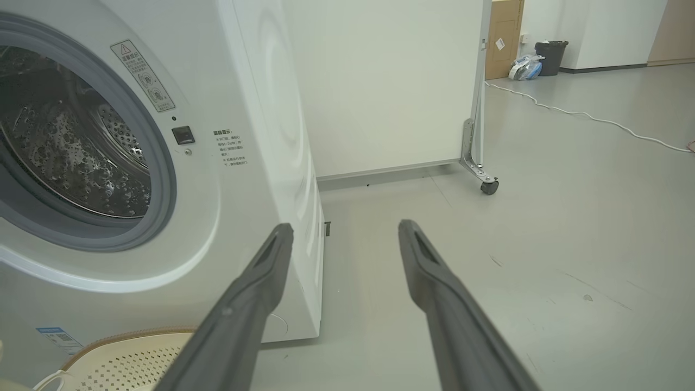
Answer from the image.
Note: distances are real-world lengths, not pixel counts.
The direct distance between pixel column 636, row 77 and pixel column 636, row 64 works out to 44.2 cm.
Pixel column 434, row 64 has a depth from the camera of 84.2 cm.
Going straight from pixel column 546, row 336 to pixel column 259, row 278 covers 64.3 cm.
The distance between the lens and pixel column 259, row 278 is 7.9 cm.
The estimated distance from pixel column 619, row 115 to pixel column 434, row 64 is 133.5 cm.
Pixel column 619, row 115 sits 140.3 cm from the camera.
The distance from the camera to pixel column 636, row 77 is 198.2 cm.
The z-distance from the camera to pixel column 546, row 336 is 50.4 cm.
